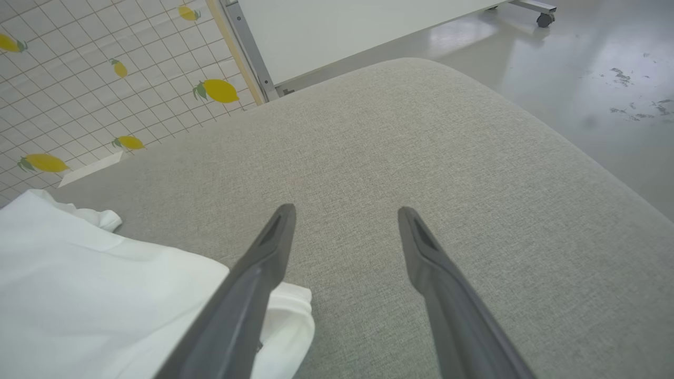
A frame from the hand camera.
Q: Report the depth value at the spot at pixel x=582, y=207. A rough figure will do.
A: I'd say 19 cm.
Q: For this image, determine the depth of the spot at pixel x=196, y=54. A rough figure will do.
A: 68 cm.
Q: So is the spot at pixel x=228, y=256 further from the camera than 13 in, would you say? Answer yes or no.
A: no
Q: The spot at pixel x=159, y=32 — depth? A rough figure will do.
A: It's 62 cm away.
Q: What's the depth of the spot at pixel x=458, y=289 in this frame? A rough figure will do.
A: Maybe 7 cm.
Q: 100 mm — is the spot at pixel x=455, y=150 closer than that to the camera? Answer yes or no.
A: no
